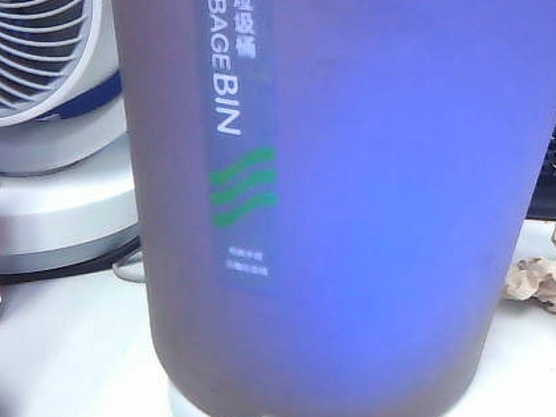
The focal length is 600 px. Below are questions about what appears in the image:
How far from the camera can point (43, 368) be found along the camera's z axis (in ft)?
1.087

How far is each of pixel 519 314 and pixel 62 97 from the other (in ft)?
0.985

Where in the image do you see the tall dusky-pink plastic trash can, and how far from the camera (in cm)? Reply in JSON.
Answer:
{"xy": [359, 130], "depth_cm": 17.6}

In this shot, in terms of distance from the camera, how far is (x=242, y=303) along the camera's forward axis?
219 millimetres

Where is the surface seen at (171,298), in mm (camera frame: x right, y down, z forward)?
(-42, 35, 241)

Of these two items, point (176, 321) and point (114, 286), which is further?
point (114, 286)

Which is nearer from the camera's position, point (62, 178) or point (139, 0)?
point (139, 0)

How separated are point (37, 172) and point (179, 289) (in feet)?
0.775

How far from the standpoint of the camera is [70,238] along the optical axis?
400mm

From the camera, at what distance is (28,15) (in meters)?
0.381

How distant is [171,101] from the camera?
19.2cm

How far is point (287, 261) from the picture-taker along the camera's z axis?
0.669 ft

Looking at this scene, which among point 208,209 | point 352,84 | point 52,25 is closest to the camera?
point 352,84

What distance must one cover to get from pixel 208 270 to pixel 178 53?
0.264ft

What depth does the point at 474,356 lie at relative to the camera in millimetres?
256

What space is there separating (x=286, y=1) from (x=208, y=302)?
11.6cm

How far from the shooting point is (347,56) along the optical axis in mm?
165

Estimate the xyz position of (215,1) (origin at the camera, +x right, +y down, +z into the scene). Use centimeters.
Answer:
(-1.8, -5.8, 16.8)
